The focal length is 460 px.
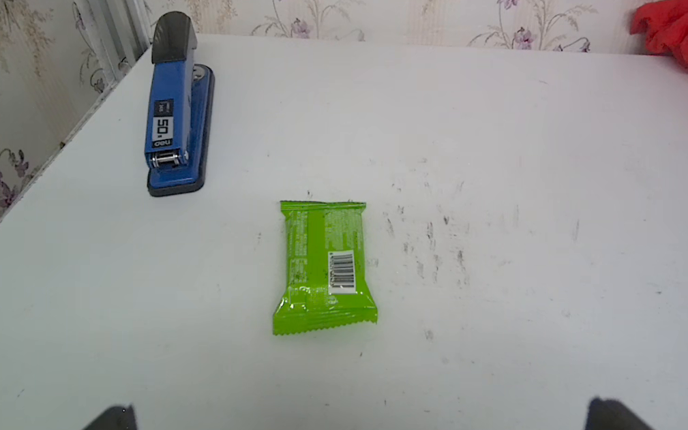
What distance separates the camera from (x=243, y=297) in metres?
0.265

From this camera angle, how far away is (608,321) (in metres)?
0.245

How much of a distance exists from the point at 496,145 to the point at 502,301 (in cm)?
13.1

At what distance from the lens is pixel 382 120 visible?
368 millimetres

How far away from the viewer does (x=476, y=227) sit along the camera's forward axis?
29.1 centimetres

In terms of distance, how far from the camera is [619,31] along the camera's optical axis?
0.442 m

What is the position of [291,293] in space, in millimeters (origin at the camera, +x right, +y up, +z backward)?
(-27, -37, -248)

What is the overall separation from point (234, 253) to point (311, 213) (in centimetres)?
5.1

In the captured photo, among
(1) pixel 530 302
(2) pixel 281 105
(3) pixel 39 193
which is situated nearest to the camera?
(1) pixel 530 302

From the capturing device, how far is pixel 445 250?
0.280 meters

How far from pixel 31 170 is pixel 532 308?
0.417m

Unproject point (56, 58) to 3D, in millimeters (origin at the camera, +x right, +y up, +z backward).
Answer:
(-265, 138, -426)

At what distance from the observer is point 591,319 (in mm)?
246

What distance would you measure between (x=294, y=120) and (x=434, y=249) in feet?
0.523

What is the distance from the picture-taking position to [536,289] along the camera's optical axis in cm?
26.0

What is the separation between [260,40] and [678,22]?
401 mm

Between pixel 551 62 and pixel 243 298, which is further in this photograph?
pixel 551 62

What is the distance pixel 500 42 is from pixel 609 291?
294 mm

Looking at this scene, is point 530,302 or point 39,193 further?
point 39,193

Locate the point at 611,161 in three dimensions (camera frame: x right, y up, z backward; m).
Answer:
(0.198, 0.038, -0.327)

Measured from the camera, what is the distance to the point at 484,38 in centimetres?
46.2

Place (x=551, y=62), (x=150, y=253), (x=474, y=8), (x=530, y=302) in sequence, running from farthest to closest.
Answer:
(x=474, y=8) > (x=551, y=62) > (x=150, y=253) > (x=530, y=302)

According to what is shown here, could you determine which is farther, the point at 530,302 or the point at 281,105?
the point at 281,105
